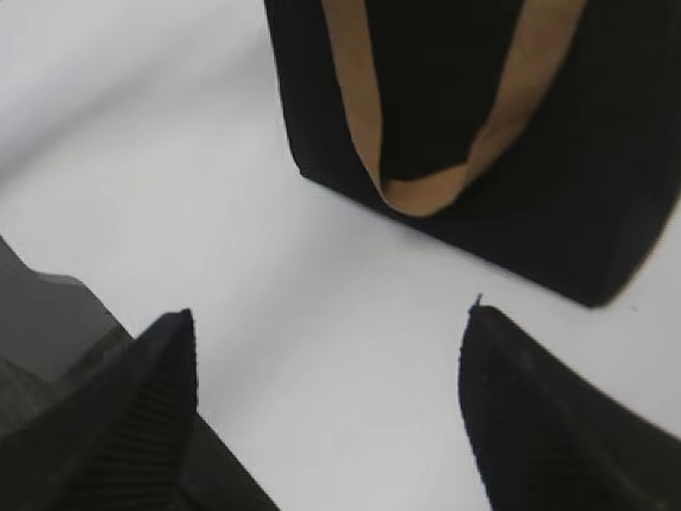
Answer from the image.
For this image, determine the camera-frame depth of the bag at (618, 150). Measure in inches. It's 11 in away.
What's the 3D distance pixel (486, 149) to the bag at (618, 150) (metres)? Just about 0.06 m.
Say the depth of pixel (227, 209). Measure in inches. Pixel (227, 209) sits about 19 in away.
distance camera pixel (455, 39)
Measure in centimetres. The camera is 29 cm from pixel (455, 39).
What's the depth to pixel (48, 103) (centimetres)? Maybe 64 cm.
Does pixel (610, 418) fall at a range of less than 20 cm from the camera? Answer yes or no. yes
